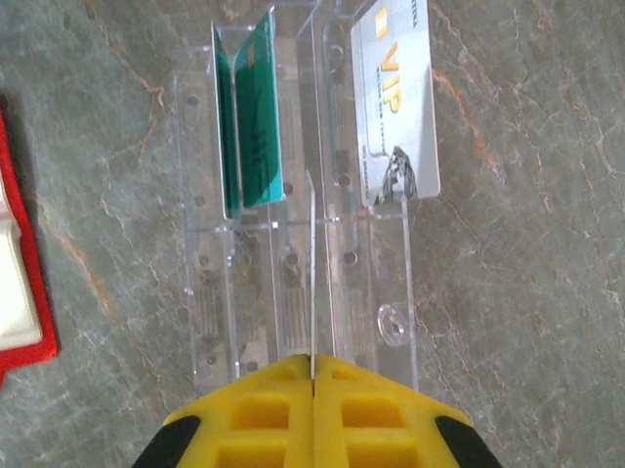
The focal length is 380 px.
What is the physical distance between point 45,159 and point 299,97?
0.509 ft

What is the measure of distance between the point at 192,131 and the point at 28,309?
0.136 meters

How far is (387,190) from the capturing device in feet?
0.536

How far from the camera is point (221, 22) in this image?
23.8 cm

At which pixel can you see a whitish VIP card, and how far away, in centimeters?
[395,107], 15.3 centimeters

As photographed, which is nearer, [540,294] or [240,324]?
[240,324]

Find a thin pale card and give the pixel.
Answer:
[312,273]

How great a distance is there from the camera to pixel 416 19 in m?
0.138

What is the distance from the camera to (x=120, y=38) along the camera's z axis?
0.744 ft

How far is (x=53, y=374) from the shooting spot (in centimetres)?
21.9

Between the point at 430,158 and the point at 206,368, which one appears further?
the point at 206,368

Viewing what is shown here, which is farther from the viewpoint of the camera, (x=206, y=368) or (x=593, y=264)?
(x=593, y=264)

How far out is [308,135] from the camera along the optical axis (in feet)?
0.813

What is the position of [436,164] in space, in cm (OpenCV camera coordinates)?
(4.2, -2.4, 13.4)

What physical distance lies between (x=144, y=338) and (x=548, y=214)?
29.2 cm

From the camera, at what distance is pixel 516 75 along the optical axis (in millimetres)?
277

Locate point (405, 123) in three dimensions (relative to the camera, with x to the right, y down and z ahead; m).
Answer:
(0.035, -0.042, 0.148)

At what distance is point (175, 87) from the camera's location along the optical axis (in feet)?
0.762

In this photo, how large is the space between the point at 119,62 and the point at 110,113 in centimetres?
3.1
